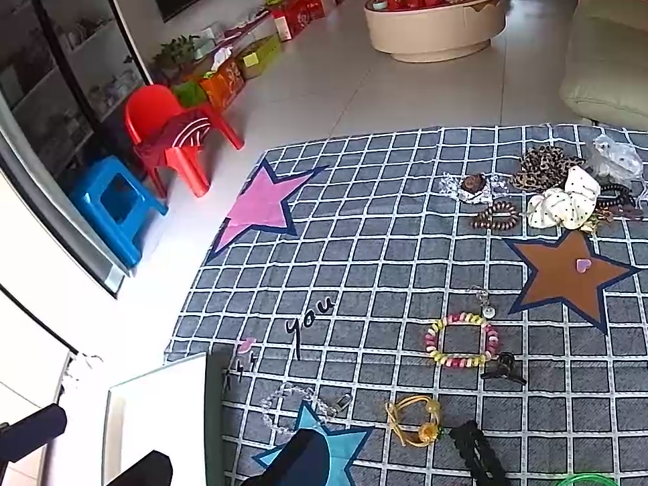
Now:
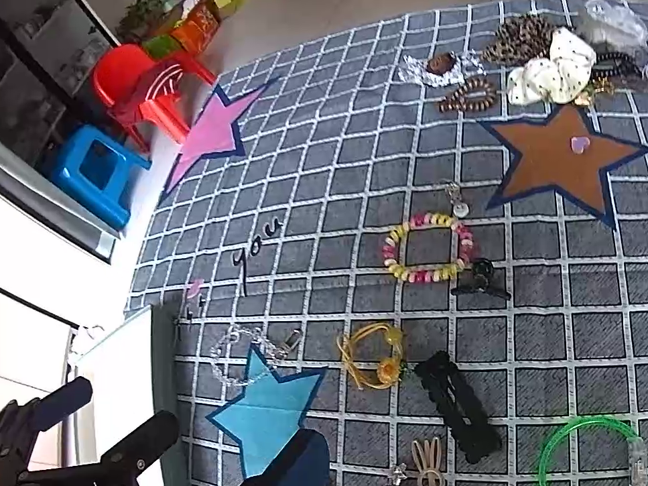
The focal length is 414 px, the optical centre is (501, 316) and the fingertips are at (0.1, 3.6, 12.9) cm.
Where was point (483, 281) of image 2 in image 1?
[506, 369]
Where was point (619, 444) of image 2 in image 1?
out of view
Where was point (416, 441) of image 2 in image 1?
out of view
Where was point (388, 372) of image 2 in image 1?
[427, 434]
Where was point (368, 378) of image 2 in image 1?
[410, 437]
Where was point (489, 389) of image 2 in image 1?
[507, 452]
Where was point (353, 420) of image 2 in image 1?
[394, 470]
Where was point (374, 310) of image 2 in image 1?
[416, 385]
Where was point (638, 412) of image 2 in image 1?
[620, 472]
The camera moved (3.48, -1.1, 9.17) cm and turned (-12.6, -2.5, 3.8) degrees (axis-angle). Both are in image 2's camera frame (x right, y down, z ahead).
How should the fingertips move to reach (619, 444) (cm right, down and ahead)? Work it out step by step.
In image 1: out of view, so can't triangulate
Estimated depth ≈ 26.3 cm
Right of the camera ≈ 8.0 cm
Down from the camera ≈ 8.7 cm
From the fingertips = (right, down, depth) - fingertips = (8.0, 8.7, 26.3) - (0.1, 3.6, 12.9) = (7.9, 5.1, 13.4) cm
Between the fingers? no
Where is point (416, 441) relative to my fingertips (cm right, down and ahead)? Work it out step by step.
In image 1: out of view, so can't triangulate
Estimated depth ≈ 27.7 cm
Right of the camera ≈ -5.9 cm
Down from the camera ≈ 8.8 cm
From the fingertips = (right, down, depth) - fingertips = (-5.9, 8.8, 27.7) - (0.1, 3.6, 12.9) = (-6.0, 5.2, 14.8) cm
Between the fingers? no
